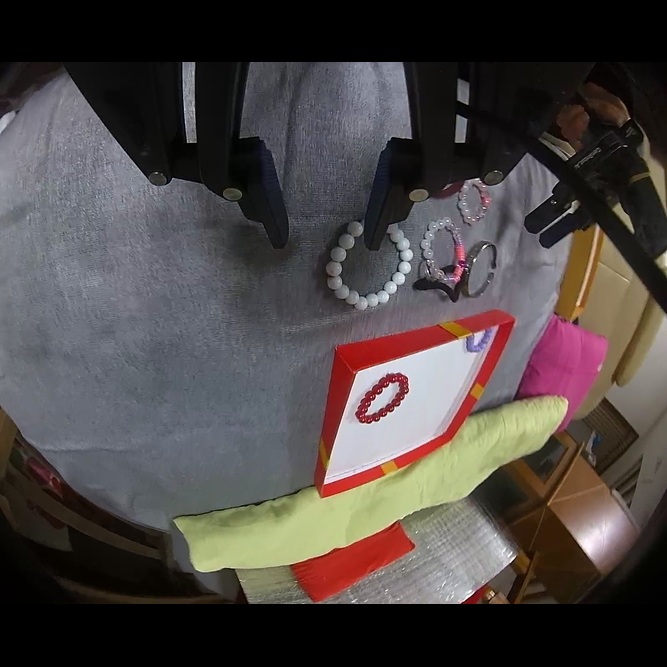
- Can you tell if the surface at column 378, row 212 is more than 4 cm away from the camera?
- Yes.
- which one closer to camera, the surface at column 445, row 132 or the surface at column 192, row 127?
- The surface at column 445, row 132.
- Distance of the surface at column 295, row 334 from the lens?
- 17.9 cm.
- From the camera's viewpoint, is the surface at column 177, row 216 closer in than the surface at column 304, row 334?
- Yes.
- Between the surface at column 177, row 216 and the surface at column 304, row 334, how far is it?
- 11.5 cm.
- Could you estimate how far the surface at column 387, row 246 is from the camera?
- 17.2 cm.
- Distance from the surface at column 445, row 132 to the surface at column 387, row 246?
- 12.2 cm.
